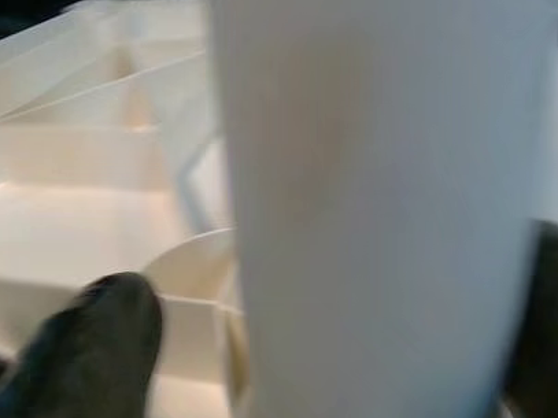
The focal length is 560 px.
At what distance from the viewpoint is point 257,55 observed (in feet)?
0.188

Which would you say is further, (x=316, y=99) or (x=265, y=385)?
(x=265, y=385)

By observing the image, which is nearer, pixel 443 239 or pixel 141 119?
pixel 443 239

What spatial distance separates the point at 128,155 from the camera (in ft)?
0.877

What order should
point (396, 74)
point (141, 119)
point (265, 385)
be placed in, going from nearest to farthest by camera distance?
point (396, 74)
point (265, 385)
point (141, 119)

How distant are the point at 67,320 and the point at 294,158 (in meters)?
0.038

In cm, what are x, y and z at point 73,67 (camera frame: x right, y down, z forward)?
(-12.7, -8.8, 33.5)

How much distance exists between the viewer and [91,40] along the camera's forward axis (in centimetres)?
39.3

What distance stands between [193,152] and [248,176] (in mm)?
186

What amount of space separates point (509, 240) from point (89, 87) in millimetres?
299

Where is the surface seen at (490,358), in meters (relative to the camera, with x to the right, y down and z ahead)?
(0.028, 0.020, 0.074)

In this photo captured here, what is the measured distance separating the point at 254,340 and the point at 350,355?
0.046 ft

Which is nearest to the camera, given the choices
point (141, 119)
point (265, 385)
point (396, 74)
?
point (396, 74)

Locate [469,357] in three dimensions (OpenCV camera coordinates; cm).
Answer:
(2.5, 1.9, 7.3)

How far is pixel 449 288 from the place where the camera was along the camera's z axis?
0.067 m

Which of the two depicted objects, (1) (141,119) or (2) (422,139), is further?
(1) (141,119)

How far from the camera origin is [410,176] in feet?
0.197

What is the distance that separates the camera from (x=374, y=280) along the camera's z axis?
0.065m

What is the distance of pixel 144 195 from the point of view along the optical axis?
0.847 feet

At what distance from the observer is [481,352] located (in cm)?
7.4

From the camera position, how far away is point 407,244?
0.063m

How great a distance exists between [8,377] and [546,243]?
0.230 feet
